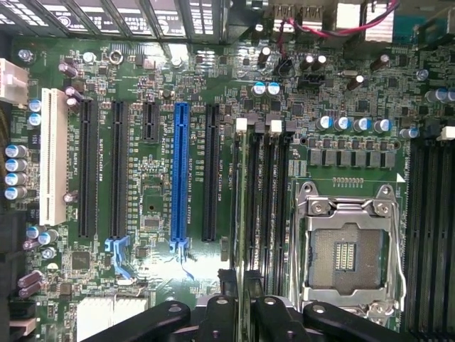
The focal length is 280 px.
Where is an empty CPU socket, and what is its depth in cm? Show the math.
Pixel: (346, 249)
Endpoints: (345, 196), (352, 306)
Span in pixels = √((352 - 345)² + (306 - 196)²) = 110 px
Real span ≈ 7.8 cm
Depth = focal length × real span / span in pixels = 280 × 7.8 / 110 = 19.9 cm
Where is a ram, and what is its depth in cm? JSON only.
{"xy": [242, 206], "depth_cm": 19.5}
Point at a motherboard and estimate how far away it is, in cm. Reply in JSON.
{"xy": [153, 214], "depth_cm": 19.5}
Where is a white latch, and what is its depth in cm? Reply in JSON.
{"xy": [240, 125], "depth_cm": 17.6}
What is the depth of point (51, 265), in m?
0.193
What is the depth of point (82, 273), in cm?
19.4
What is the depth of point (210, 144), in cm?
19.2
